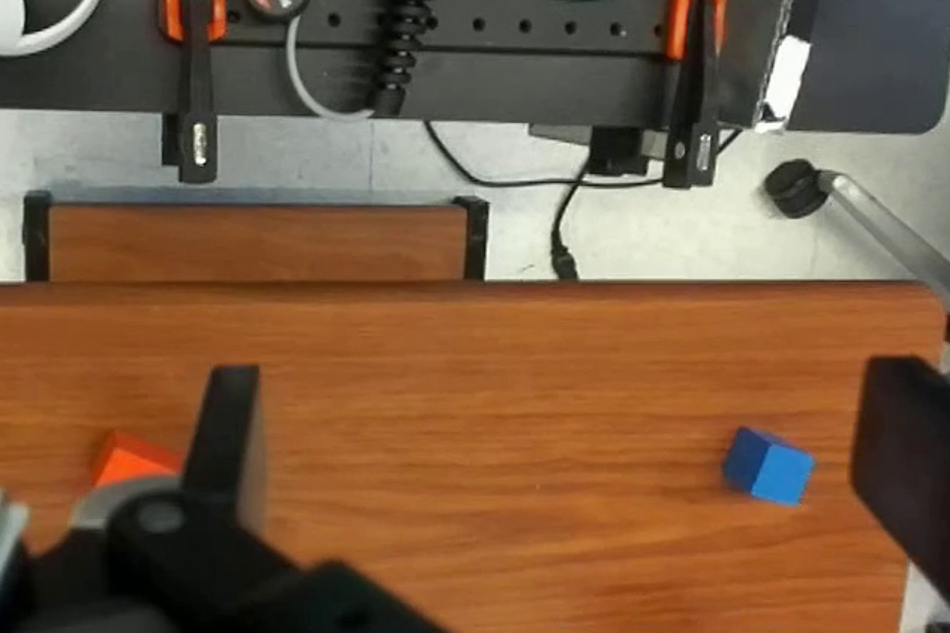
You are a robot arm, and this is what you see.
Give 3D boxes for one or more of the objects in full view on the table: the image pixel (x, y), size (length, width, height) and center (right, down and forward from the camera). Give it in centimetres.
1. blue cube: [764, 467]; [3.5, 3.2, 2.9]; [16.1, 8.1, 62.8] cm

